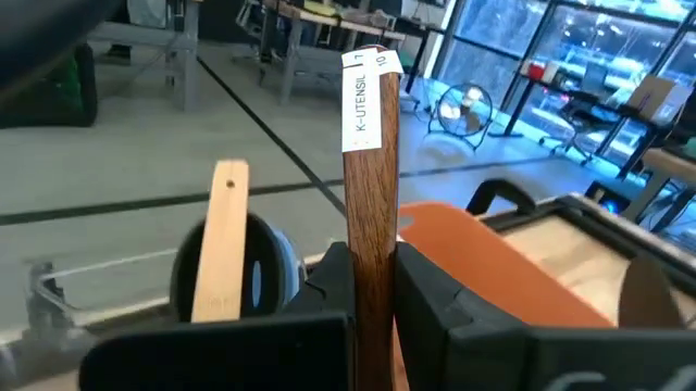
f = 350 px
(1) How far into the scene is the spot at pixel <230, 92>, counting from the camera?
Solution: 3.36 m.
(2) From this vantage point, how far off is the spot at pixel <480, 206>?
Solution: 0.61 m.
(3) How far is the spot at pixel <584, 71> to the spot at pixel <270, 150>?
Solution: 3.70 m.
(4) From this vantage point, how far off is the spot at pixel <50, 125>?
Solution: 2.05 m.
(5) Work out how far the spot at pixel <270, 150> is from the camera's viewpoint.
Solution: 2.53 m.
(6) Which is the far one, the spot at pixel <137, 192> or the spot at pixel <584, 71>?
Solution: The spot at pixel <584, 71>.
